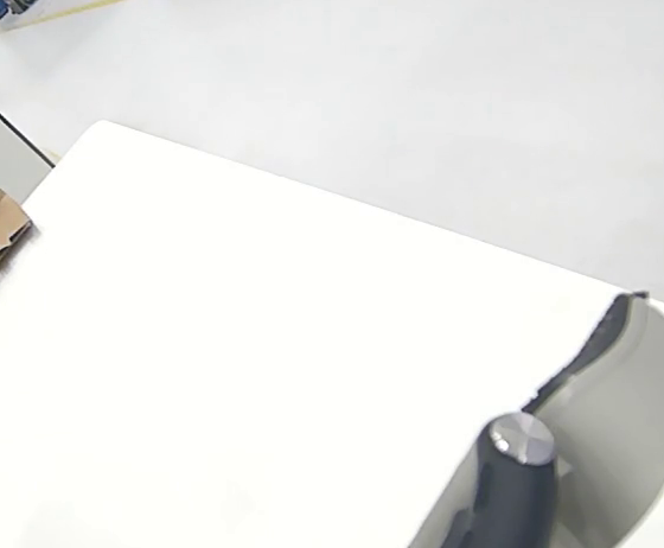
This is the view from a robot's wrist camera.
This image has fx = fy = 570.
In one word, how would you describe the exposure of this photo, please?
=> Overexposed
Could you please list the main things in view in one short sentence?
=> There is a white tabletop, a piece of brown cardboard at the left edge, a dark rounded part with a silvery end, a curved grey piece, and a pale floor.
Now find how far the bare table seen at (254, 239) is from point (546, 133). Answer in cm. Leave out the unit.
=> 95.5
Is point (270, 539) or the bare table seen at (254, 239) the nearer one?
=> point (270, 539)
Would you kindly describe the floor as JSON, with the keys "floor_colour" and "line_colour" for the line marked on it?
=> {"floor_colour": "light grey", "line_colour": "yellow"}
